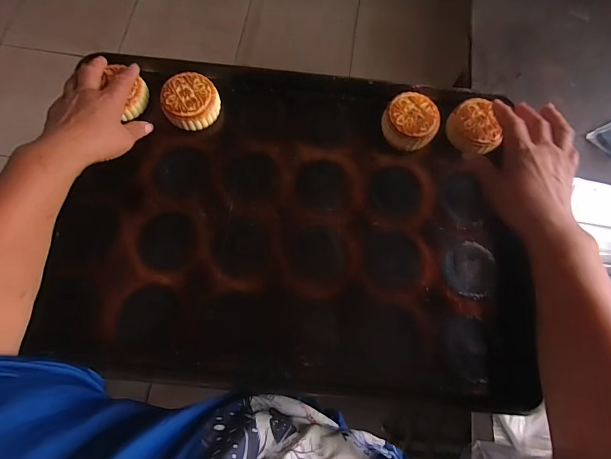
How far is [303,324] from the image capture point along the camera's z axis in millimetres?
362

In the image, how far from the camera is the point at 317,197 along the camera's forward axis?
0.414 metres

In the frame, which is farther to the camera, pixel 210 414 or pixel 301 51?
pixel 301 51

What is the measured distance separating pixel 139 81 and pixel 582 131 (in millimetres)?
997

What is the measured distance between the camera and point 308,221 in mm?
407

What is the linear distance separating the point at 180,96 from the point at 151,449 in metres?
0.386

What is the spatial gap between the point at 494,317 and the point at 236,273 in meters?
0.313

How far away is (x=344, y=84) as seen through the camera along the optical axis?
44.9 cm

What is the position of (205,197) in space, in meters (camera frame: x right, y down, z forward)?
(-0.130, -0.042, 0.412)

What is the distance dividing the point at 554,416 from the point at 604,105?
886 mm

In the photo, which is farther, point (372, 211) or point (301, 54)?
point (301, 54)

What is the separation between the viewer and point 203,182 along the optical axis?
417 millimetres

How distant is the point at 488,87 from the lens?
0.819m

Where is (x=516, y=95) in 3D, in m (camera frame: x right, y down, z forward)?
(0.549, -0.346, 0.822)

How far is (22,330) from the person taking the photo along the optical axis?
0.939 feet

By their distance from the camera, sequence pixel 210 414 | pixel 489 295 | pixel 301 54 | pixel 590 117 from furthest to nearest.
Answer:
1. pixel 301 54
2. pixel 590 117
3. pixel 489 295
4. pixel 210 414

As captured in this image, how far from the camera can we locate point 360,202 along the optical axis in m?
0.410

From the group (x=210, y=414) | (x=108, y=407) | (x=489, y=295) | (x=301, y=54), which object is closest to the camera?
(x=108, y=407)

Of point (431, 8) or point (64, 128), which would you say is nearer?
point (64, 128)

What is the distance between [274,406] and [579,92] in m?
1.029

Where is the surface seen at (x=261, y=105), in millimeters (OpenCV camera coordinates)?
(-62, -175, 447)

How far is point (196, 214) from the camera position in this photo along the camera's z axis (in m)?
0.408

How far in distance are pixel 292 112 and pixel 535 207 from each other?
316 mm
